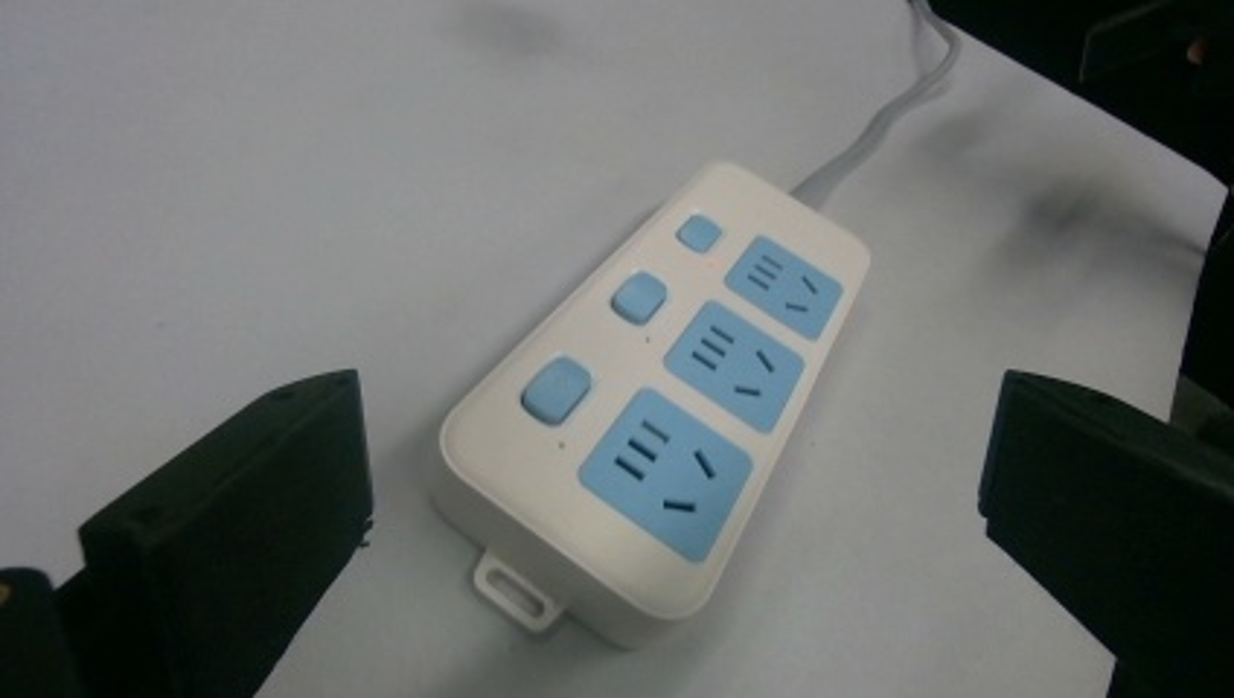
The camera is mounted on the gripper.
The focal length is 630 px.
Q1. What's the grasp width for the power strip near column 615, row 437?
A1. Maybe 7.1 centimeters.

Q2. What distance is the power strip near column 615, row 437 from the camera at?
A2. Roughly 15.4 centimeters from the viewpoint.

